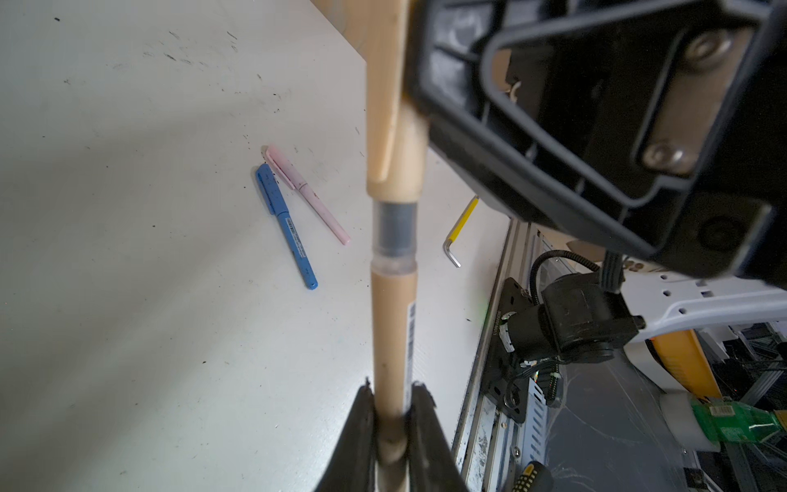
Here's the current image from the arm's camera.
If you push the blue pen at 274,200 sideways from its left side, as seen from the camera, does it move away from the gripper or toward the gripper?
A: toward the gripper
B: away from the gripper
A
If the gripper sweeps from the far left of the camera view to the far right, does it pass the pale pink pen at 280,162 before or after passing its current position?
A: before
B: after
A
